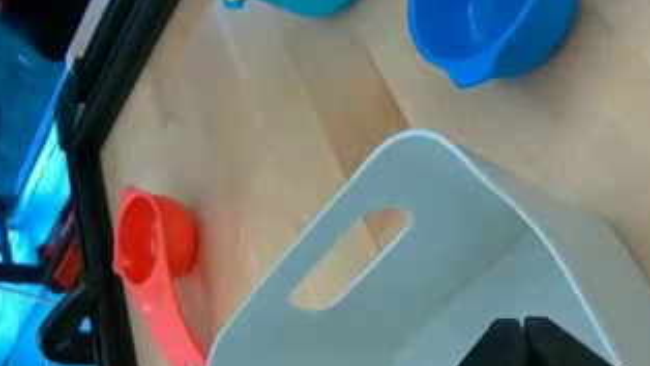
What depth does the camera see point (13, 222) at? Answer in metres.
3.824 metres.
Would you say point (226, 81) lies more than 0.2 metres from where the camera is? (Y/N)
Y.
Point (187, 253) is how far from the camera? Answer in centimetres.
44.7 centimetres.
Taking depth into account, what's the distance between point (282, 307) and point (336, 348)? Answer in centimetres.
3.8 centimetres.
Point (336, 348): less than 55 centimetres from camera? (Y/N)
Y.
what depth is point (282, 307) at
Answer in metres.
0.240 metres.
